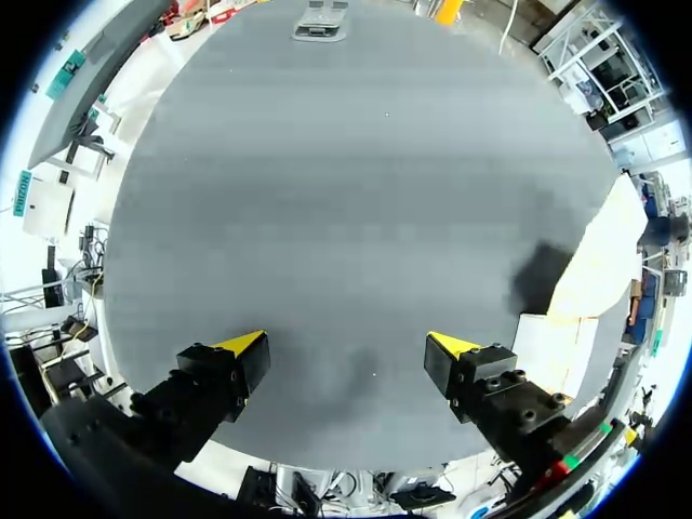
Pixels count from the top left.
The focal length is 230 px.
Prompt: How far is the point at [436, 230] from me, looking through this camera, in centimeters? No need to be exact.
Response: Looks like 20 cm.

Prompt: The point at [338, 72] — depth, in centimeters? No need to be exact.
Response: About 20 cm from the camera.

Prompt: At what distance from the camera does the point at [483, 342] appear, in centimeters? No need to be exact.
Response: About 20 cm.

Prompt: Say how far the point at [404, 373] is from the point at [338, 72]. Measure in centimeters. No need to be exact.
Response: I get 33 cm.

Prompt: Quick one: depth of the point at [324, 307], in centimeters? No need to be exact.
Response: Roughly 19 cm.

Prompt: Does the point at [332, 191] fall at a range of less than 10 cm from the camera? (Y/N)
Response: N

